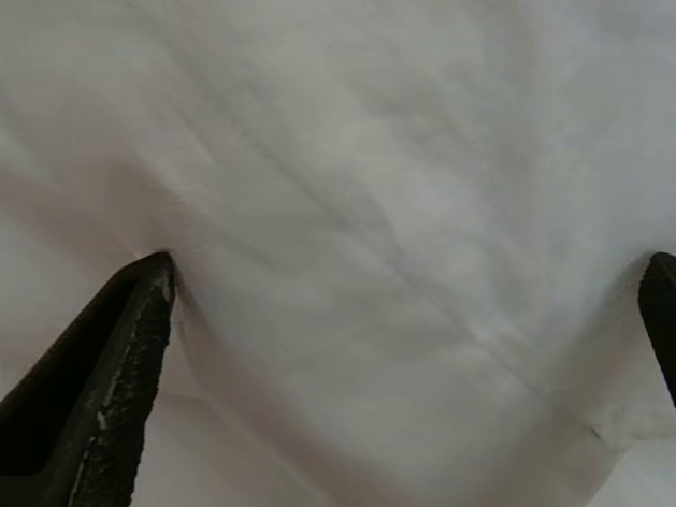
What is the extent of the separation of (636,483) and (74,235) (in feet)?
0.491

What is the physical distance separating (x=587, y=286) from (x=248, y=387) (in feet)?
0.211

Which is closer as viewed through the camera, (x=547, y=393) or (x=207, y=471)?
(x=547, y=393)

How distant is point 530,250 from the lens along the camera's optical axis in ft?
0.397

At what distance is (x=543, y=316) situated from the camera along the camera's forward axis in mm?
123

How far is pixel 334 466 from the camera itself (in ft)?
0.427

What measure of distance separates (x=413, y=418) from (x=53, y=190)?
75 mm

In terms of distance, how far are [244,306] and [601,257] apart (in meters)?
0.064

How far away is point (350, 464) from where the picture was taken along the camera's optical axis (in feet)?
0.421

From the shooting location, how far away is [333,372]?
12.4 cm

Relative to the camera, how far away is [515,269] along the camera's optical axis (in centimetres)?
12.1

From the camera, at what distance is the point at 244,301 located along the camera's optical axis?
0.123m

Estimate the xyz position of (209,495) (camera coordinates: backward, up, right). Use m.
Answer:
(-0.173, -0.061, -0.032)

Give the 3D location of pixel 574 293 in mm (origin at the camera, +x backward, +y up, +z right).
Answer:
(-123, -7, 42)

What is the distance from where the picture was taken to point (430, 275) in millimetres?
118

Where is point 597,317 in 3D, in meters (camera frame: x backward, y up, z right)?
(-0.125, -0.012, 0.047)

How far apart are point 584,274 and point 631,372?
0.072ft

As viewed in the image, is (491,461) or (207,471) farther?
(207,471)

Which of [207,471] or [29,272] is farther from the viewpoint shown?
[207,471]

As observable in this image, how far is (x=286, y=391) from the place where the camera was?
0.126 metres

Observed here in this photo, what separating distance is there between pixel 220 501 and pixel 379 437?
66 mm
